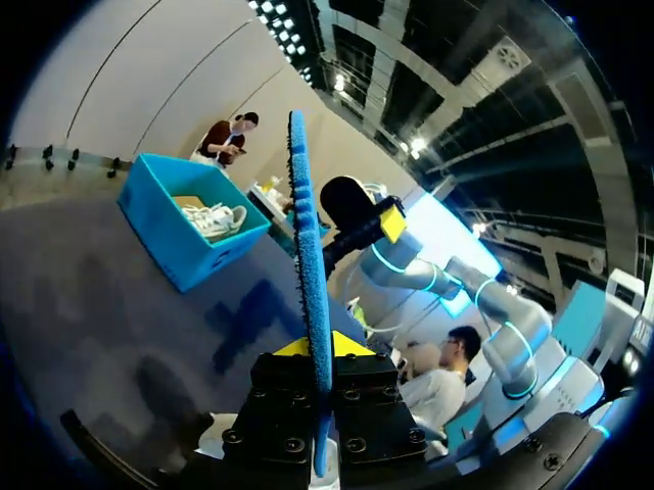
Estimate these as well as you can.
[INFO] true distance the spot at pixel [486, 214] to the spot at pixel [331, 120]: 4.74 m
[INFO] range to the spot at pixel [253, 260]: 0.72 m
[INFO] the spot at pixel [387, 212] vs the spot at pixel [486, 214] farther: The spot at pixel [486, 214]
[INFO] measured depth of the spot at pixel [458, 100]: 2.68 m
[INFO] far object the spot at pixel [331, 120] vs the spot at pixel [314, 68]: The spot at pixel [314, 68]
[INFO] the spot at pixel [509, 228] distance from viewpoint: 3.97 m
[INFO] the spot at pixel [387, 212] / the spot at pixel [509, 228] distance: 5.94 m
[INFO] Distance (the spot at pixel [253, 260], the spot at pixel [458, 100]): 4.33 m
